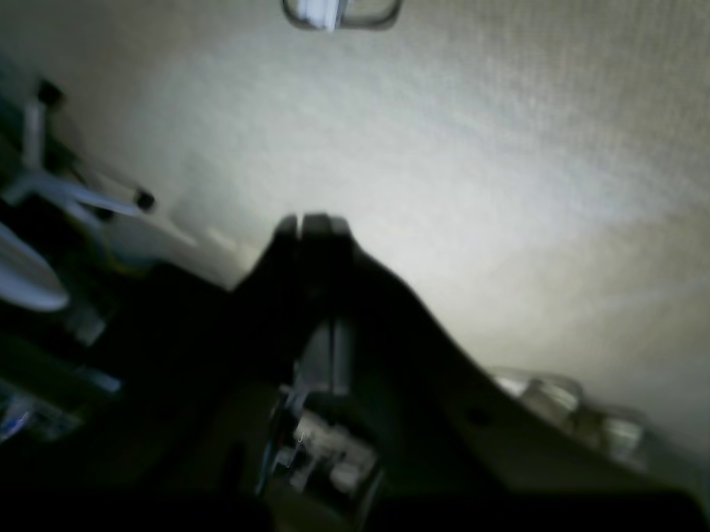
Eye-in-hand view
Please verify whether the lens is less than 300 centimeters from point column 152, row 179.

yes

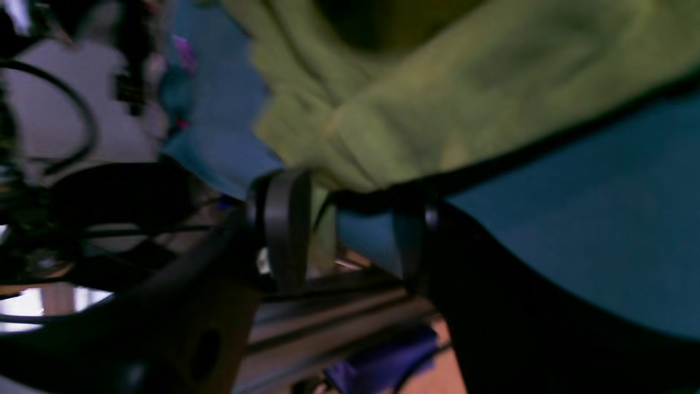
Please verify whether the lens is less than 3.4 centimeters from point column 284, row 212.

no

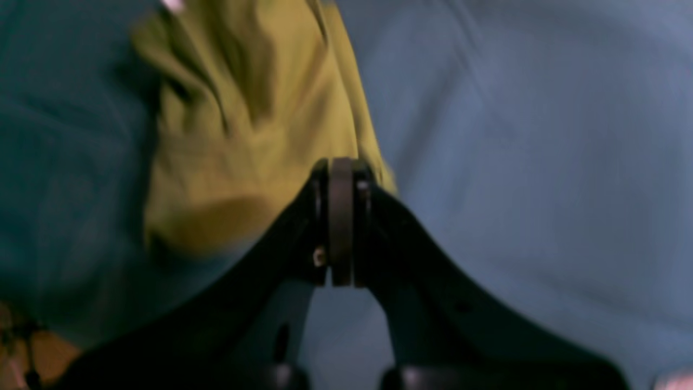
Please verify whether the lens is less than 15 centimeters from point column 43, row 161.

no

